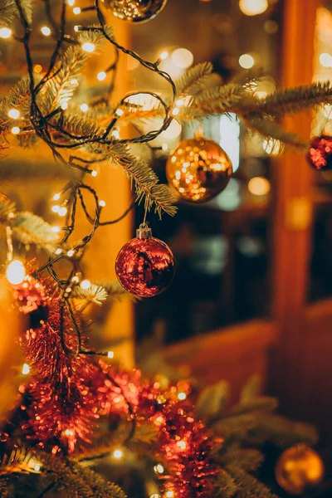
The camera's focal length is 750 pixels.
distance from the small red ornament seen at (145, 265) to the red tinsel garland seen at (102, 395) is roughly 17.6 centimetres
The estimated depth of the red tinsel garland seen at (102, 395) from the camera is 81.6 centimetres.
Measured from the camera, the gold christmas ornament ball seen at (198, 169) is 80.4 centimetres away.
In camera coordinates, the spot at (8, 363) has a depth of 81.8 centimetres.
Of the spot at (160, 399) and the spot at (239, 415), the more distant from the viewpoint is the spot at (239, 415).
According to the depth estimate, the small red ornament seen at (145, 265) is 72.6 centimetres from the camera.
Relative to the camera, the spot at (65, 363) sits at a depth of 72.5 centimetres.
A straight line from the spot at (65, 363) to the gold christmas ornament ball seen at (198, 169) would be 24.9 centimetres long.
